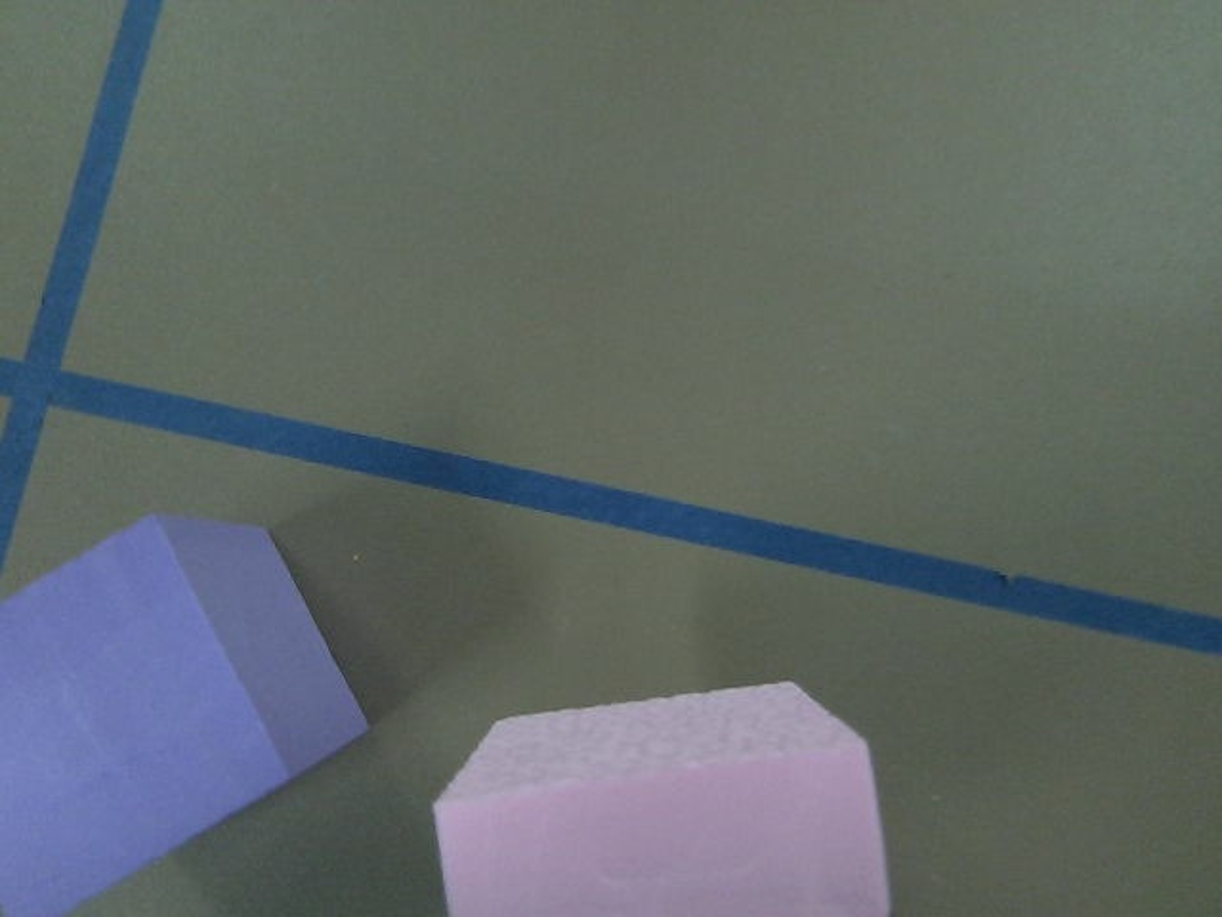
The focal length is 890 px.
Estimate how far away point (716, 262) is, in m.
0.226
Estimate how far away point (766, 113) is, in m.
0.230
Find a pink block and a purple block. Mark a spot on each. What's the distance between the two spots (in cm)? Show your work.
Pink block: pixel (661, 812), depth ≈ 11.5 cm
Purple block: pixel (147, 713), depth ≈ 15.3 cm
Difference in the image plane ≈ 8.7 cm
Depth difference = 15.3 − 11.5 = 3.8 cm
Total distance = √(difference in the image plane² + depth difference²) = √(8.7² + 3.8²) = 9.5 cm
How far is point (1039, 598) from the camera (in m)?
0.218
